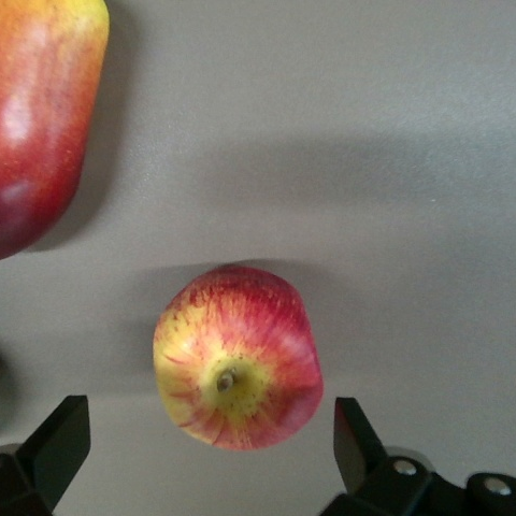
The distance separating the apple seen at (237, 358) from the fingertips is 32 mm.
